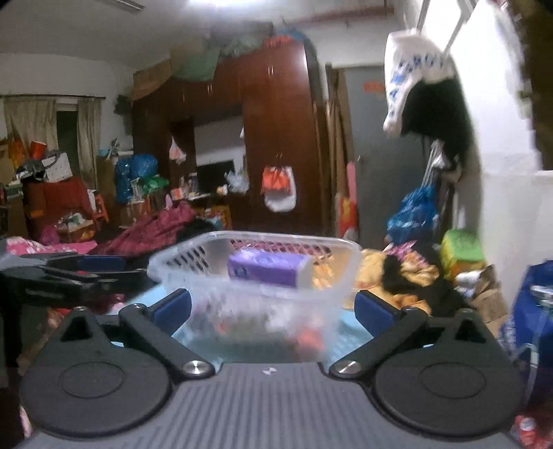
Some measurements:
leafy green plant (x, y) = Leafy green plant not visible
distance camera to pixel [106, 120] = 3.13m
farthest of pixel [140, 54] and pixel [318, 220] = Pixel [140, 54]
